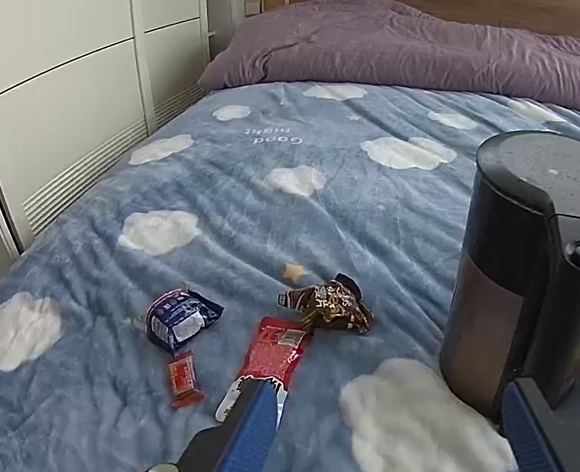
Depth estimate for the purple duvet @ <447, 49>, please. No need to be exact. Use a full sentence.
In camera coordinates, the purple duvet @ <447, 49> has a depth of 47 inches.

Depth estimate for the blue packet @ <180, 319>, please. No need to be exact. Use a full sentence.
In camera coordinates, the blue packet @ <180, 319> has a depth of 19 inches.

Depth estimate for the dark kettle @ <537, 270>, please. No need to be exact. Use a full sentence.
In camera coordinates, the dark kettle @ <537, 270> has a depth of 10 inches.

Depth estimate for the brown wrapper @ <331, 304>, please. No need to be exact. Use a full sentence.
In camera coordinates, the brown wrapper @ <331, 304> has a depth of 18 inches.

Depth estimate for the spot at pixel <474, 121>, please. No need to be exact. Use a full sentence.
In camera coordinates, the spot at pixel <474, 121> has a depth of 38 inches.

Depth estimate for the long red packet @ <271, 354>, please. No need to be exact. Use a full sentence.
In camera coordinates, the long red packet @ <271, 354> has a depth of 18 inches.

